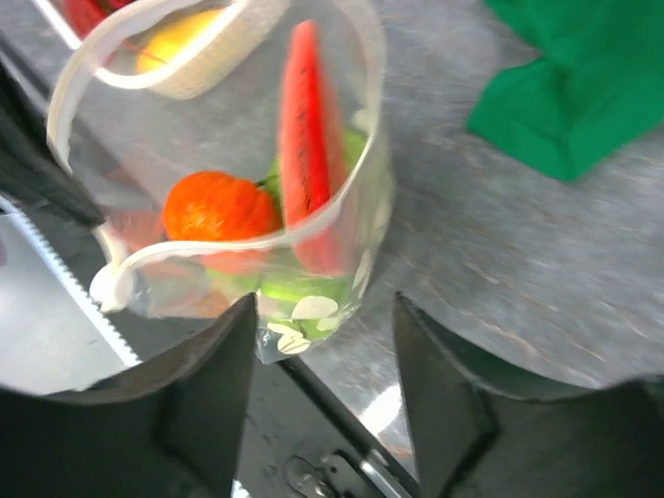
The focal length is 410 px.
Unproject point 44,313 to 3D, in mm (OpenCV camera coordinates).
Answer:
(-340, 76, 477)

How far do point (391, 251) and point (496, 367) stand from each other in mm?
305

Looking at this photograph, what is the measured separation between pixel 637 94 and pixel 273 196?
0.278 meters

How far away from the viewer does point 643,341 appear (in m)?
0.332

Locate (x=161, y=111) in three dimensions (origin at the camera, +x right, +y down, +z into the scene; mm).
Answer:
(-194, -160, 464)

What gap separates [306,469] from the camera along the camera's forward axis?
38.5cm

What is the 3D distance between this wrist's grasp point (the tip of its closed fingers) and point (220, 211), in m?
0.133

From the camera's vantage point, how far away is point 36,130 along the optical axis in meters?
0.163

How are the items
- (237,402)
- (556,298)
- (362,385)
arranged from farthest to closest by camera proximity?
1. (362,385)
2. (556,298)
3. (237,402)

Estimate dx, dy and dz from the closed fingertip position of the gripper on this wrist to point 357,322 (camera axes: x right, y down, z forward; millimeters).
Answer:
(28, 48, 240)

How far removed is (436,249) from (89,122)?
434 mm

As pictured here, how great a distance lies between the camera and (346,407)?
387 mm

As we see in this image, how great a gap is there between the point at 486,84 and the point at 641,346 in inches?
10.42

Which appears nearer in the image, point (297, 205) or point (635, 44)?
point (297, 205)

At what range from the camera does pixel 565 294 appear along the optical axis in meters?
0.349

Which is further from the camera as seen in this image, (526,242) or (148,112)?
(148,112)

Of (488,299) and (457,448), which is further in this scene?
(488,299)

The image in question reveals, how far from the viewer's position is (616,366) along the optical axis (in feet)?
1.098

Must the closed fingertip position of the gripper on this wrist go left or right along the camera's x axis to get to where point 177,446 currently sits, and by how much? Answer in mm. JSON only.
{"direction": "left", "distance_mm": 25}

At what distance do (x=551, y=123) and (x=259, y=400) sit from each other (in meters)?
0.374

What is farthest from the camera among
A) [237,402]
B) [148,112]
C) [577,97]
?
[148,112]

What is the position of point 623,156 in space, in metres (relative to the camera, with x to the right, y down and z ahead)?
(0.253, -0.081, 0.347)

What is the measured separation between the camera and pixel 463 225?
1.227 feet

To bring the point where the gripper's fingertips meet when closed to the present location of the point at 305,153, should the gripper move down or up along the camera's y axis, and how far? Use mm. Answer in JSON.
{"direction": "up", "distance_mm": 74}

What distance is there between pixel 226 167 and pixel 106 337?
9.23 inches

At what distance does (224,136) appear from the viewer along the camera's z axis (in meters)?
0.441

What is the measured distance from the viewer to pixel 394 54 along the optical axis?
403mm
